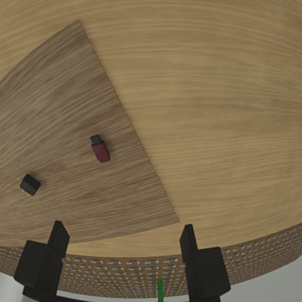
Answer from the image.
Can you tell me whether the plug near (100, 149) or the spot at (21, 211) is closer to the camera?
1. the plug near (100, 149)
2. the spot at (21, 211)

1

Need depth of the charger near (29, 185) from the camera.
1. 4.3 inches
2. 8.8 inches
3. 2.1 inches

2

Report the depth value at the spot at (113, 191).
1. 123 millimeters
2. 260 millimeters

2

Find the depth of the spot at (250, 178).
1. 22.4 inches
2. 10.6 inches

2

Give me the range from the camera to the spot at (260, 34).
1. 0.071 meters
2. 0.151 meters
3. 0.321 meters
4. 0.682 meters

2

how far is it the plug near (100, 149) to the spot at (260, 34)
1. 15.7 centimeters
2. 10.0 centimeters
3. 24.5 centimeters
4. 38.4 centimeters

3

